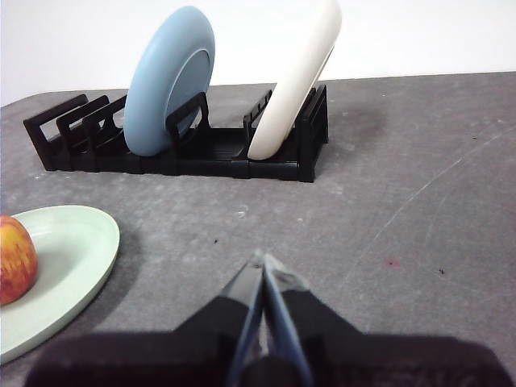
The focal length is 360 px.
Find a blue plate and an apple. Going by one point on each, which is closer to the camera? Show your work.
Blue plate: at (167, 81), depth ~ 40.0 cm
Apple: at (14, 260), depth ~ 29.3 cm
Compare the depths: 29.3 < 40.0
Answer: apple
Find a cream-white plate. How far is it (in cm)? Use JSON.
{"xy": [294, 76], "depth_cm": 33.9}
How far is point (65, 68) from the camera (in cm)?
91.8
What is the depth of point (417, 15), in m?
0.66
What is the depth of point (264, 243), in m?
0.34
